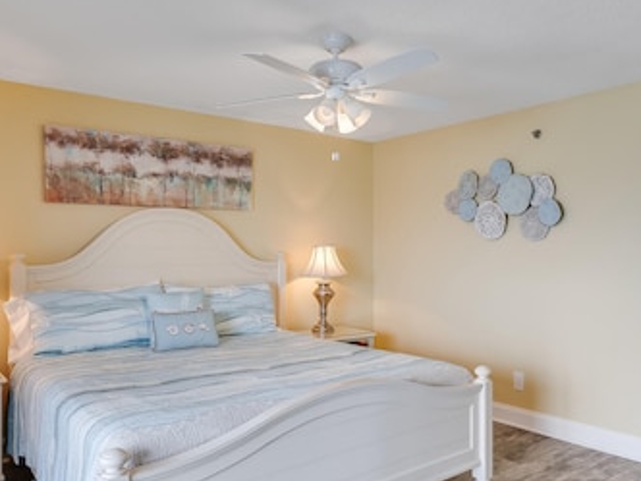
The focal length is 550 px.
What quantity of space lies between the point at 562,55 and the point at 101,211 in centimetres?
315

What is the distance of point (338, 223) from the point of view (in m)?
5.14

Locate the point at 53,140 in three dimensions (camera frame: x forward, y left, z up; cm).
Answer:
(375, 175, 66)

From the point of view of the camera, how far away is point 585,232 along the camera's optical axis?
3.64 metres

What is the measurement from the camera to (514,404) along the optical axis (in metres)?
4.12

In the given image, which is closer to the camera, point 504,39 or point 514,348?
point 504,39

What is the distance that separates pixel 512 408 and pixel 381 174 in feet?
8.01

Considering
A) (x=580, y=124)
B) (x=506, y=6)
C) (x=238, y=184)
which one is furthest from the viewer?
(x=238, y=184)

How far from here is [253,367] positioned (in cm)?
286

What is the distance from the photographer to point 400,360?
10.00 ft

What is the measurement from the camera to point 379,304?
5.34 meters

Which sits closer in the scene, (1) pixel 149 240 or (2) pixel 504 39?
(2) pixel 504 39

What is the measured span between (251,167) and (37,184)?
1566 mm

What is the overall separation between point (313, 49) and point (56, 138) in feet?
6.34

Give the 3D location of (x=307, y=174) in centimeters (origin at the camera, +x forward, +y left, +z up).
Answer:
(493, 10, 59)

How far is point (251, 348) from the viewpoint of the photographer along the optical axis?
3.40 metres

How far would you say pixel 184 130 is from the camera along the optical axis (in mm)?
4274

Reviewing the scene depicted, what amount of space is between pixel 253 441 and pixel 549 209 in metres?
2.74

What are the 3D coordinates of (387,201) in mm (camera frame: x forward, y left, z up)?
(5251, -659, 371)

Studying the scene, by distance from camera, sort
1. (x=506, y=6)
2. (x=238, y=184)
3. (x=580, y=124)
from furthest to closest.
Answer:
(x=238, y=184), (x=580, y=124), (x=506, y=6)

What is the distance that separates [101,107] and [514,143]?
302cm

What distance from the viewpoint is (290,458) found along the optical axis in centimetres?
223
